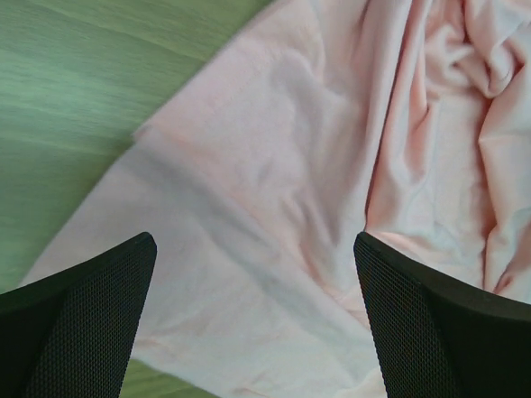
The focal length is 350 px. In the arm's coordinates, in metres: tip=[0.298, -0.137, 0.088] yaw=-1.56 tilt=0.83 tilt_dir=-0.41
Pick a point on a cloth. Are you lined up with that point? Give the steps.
Cloth: at (378, 105)
Going straight down, the gripper lands at: (206, 212)
Offset right in the picture ≈ 0.128 m
Offset up in the picture ≈ 0.070 m
Picture right, in the arm's axes = (cos(yaw), sin(yaw)) = (cos(-1.56), sin(-1.56)) = (0.011, -1.000)
Picture up, in the arm's axes = (-sin(yaw), cos(yaw)) = (1.000, 0.011)
Move = offset right × picture right + offset up × picture up = 0.128 × (0.011, -1.000) + 0.070 × (1.000, 0.011) = (0.071, -0.127) m
New position = tip + move = (0.298, -0.137) + (0.071, -0.127) = (0.369, -0.264) m
Distance to move = √(0.071² + (-0.127)²) = 0.145 m
Lined up (within 0.02 m)? 0.145 ≥ 0.02, so no
